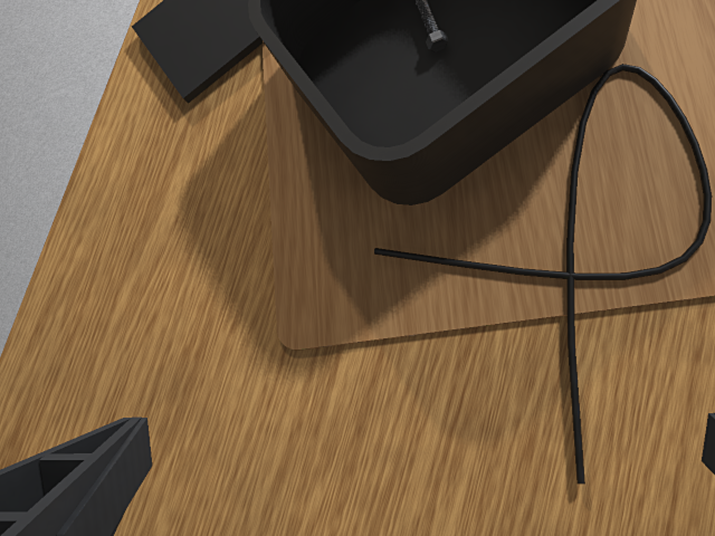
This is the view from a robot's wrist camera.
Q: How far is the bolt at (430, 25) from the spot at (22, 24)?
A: approx. 65.5 in
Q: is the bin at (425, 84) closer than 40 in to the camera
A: yes
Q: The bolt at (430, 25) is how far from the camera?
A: approx. 16.0 in
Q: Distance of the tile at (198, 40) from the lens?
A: approx. 18.1 in
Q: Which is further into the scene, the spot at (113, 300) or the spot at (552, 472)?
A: the spot at (113, 300)
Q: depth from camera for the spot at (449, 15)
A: approx. 16.4 in
